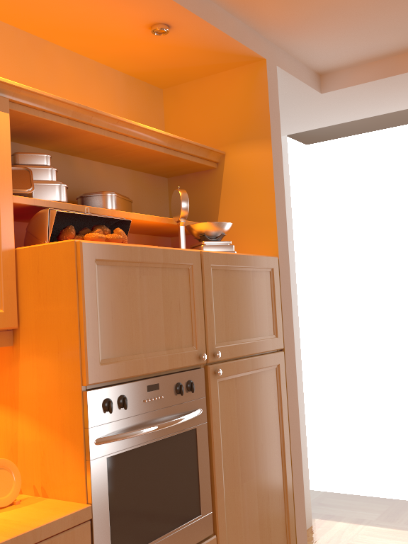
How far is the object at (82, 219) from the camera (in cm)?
210.5
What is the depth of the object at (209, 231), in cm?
261.8
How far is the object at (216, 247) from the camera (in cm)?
261.4
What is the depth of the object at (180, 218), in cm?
257.0
